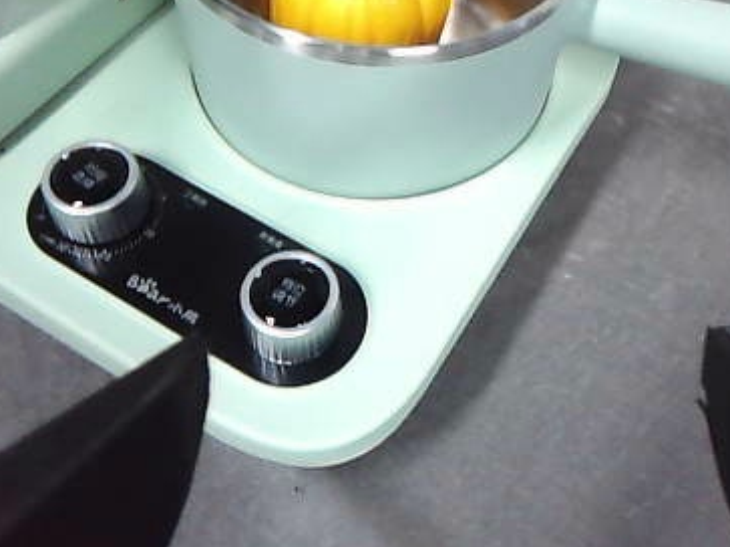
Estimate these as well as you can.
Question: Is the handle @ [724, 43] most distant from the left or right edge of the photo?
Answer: Left.

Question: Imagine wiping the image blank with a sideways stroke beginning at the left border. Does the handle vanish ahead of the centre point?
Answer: No.

